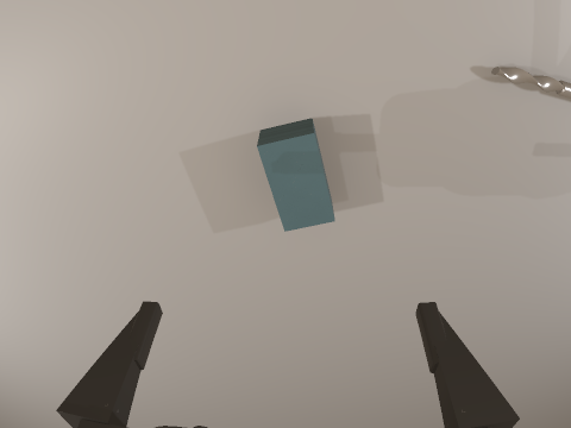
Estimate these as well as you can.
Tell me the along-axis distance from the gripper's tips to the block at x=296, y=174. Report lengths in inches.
Still 4.3 in.
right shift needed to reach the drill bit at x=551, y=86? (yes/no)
Yes
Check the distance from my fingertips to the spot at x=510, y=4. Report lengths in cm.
About 22.4 cm straight-line.
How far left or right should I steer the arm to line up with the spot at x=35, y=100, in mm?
Estimate: 186 mm to the left.
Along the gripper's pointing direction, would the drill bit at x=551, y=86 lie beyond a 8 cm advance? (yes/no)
Yes
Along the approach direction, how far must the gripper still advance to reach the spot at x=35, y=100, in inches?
Looks like 5.1 in.
